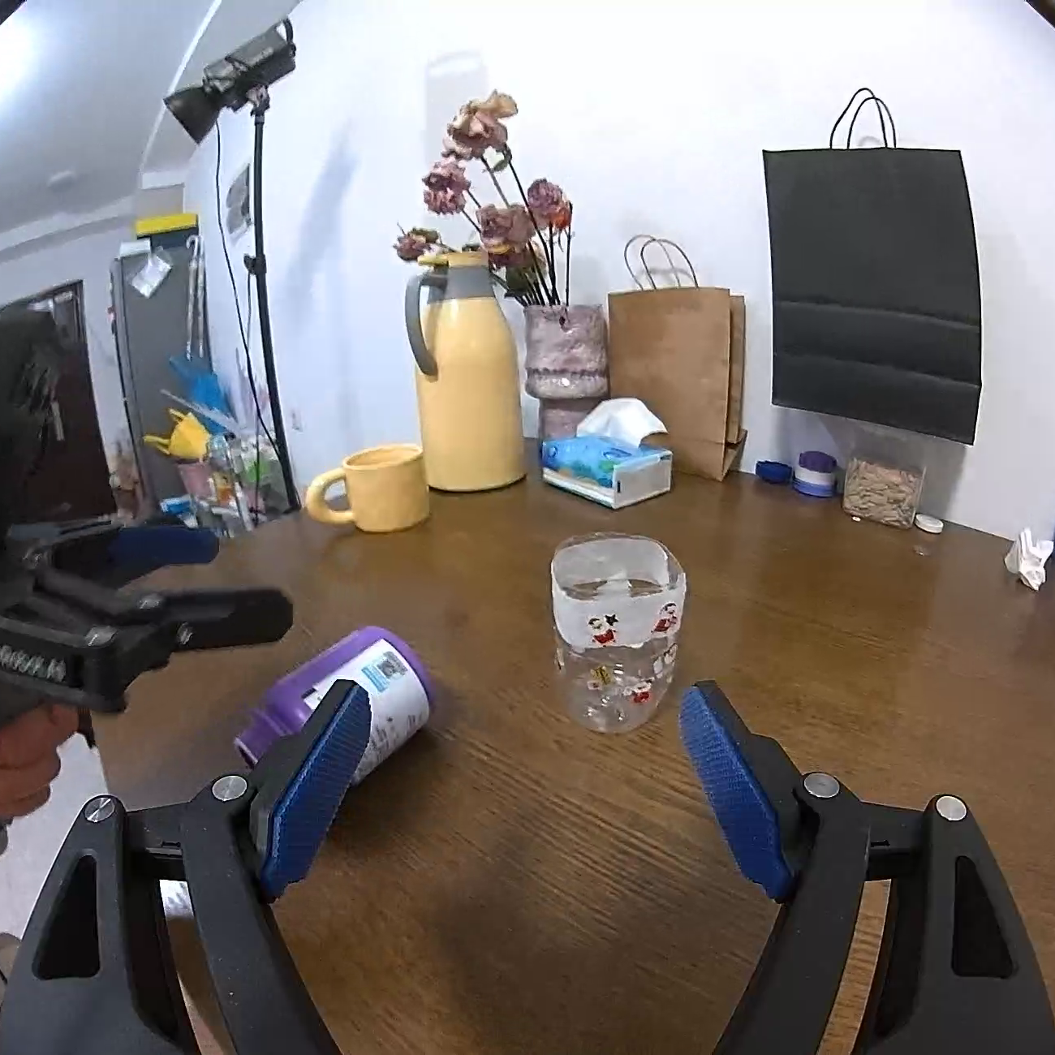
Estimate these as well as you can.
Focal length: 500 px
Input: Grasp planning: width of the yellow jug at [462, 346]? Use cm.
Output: Side to side, the width of the yellow jug at [462, 346] is about 13.0 centimeters.
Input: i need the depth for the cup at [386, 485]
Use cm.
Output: The cup at [386, 485] has a depth from the camera of 51.8 centimeters.
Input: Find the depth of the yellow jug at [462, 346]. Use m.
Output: The depth of the yellow jug at [462, 346] is 0.568 meters.
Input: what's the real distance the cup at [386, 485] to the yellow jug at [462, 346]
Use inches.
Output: Measured in 3D, the distance from the cup at [386, 485] to the yellow jug at [462, 346] is 7.8 inches.
